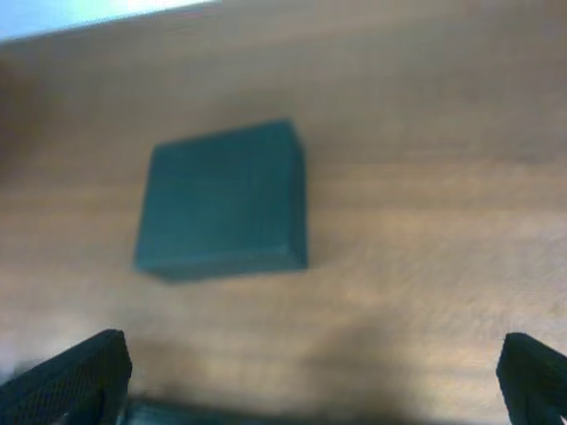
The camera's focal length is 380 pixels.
distance from camera to the spot at [36, 393]:
6.8 cm
line length the spot at [527, 30] to the spot at [161, 137]:
60.4 cm
nearer item, the spot at [161, 137] vs the spot at [527, 30]:
The spot at [527, 30]
